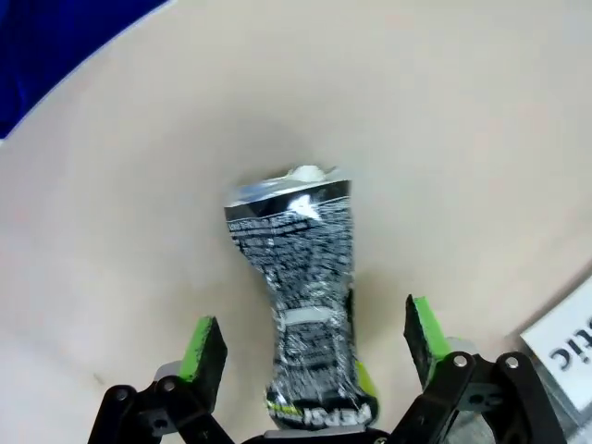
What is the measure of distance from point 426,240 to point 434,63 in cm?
10.1

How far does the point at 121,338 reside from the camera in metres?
0.173

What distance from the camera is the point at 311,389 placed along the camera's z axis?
0.138 meters

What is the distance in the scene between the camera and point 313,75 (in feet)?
0.524

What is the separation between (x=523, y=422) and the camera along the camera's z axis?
6.5cm

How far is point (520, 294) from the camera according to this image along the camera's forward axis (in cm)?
18.6

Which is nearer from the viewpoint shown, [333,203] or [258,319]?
[333,203]

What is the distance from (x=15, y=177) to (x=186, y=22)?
140 millimetres

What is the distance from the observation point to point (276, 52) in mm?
157

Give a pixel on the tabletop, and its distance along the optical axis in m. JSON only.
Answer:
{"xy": [462, 138], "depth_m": 0.169}

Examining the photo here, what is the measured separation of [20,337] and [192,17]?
236mm

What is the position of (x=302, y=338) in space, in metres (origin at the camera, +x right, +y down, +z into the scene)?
(0.002, 0.046, 0.135)

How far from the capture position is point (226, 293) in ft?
0.566

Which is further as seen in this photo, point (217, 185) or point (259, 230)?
point (217, 185)

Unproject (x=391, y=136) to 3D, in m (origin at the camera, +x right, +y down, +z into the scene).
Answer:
(0.050, -0.047, 0.167)

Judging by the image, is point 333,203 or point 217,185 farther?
point 217,185

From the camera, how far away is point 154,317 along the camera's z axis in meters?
0.172

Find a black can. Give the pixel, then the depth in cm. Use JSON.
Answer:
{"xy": [296, 277], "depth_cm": 12.7}

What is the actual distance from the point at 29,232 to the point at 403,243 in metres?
0.223
